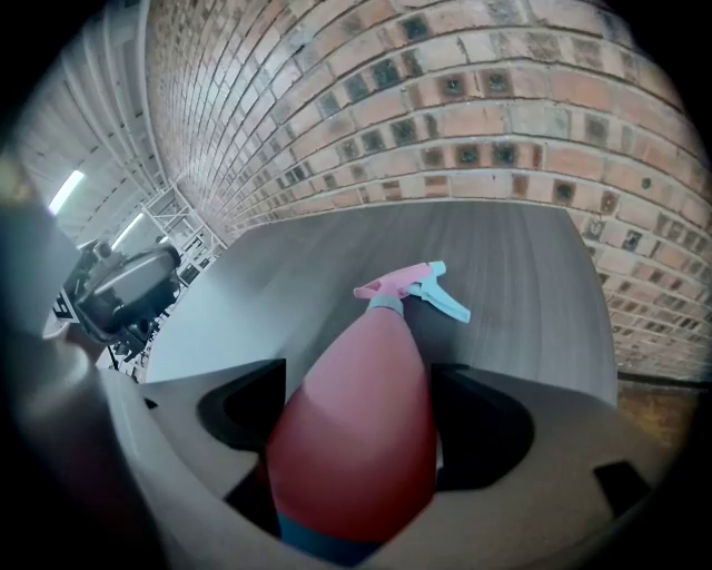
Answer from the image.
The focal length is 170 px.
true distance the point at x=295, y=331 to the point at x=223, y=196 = 54.3 inches
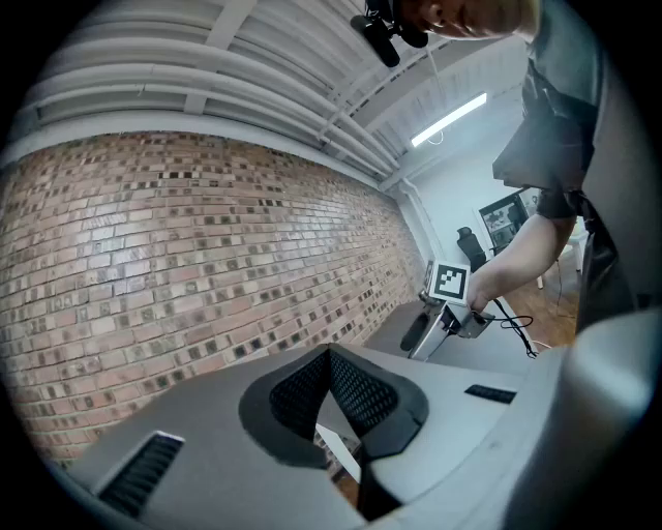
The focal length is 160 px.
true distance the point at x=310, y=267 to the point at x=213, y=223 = 22.8 inches
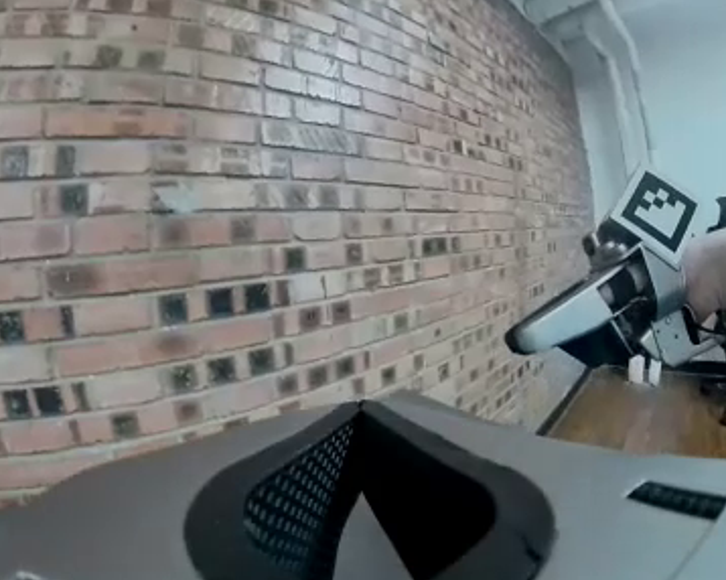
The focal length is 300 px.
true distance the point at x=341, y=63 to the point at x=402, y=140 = 9.7 inches
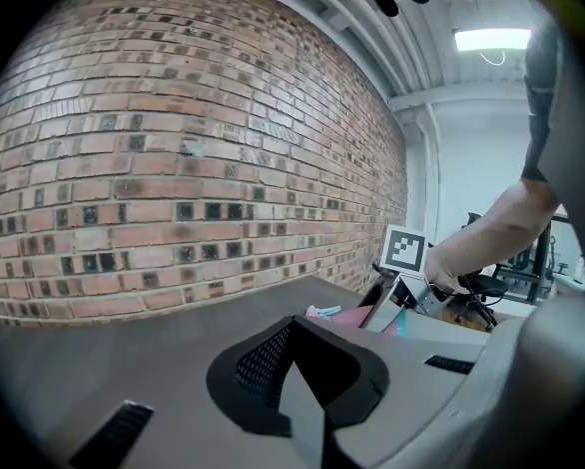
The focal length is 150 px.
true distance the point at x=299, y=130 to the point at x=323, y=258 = 23.9 inches
